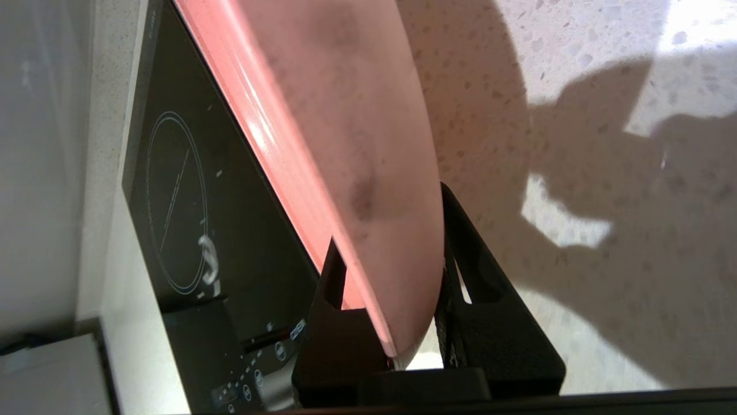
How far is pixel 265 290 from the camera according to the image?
0.843ft

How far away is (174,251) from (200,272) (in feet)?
0.216

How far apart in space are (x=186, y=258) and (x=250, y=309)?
0.408ft

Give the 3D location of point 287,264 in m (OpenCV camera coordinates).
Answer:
(-0.051, 0.033, 0.235)

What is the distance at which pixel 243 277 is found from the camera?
0.915 feet

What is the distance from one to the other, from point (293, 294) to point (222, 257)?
9.8 centimetres

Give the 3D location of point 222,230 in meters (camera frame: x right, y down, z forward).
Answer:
(-0.116, 0.015, 0.296)

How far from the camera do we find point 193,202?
33.5cm

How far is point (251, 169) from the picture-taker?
26.0 cm

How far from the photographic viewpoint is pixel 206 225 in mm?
318

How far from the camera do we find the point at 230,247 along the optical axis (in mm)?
289

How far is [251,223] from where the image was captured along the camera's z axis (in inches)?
10.37

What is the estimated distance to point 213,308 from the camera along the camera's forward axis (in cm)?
32.1

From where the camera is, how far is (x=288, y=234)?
9.27 inches

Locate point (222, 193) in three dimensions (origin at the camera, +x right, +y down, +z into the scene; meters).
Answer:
(-0.114, -0.014, 0.292)
